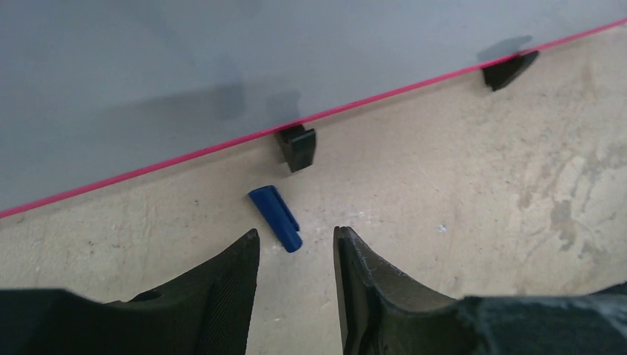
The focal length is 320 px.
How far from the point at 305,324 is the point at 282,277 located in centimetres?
3.6

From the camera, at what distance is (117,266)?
15.8cm

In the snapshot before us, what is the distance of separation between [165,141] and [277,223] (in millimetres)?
70

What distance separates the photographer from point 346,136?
0.623 feet

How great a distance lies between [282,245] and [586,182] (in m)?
0.267

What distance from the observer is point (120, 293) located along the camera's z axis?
6.32 inches

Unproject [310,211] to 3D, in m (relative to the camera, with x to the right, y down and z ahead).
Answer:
(-0.005, 0.018, 0.189)

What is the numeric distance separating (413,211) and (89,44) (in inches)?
7.84

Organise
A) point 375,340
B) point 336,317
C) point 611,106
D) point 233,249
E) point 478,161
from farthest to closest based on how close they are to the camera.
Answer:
point 611,106, point 478,161, point 336,317, point 233,249, point 375,340

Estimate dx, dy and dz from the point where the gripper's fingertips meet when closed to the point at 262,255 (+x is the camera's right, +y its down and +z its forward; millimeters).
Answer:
(-24, 19, 35)

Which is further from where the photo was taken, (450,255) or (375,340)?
(450,255)

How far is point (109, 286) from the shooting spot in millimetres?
158

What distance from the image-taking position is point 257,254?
0.445 ft

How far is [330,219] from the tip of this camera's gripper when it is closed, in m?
0.048

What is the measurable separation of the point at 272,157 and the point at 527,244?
22.0 centimetres

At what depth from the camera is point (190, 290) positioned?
0.256 feet

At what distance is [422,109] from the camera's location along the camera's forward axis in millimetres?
205

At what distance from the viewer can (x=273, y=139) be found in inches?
6.90

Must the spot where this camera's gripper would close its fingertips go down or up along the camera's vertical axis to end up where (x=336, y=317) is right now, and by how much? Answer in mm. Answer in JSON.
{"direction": "down", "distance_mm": 65}

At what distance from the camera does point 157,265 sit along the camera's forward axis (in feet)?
0.540

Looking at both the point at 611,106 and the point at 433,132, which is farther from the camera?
the point at 611,106

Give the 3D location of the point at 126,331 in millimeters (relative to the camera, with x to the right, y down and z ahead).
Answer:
(-28, 22, 46)

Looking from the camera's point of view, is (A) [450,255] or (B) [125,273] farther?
(A) [450,255]

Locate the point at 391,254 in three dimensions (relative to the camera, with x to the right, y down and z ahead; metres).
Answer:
(0.049, 0.050, 0.212)

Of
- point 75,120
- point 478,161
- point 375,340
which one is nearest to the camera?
point 375,340

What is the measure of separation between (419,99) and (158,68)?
0.494 ft

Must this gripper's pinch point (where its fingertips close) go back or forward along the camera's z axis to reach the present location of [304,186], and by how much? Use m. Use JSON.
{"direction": "forward", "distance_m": 0.037}
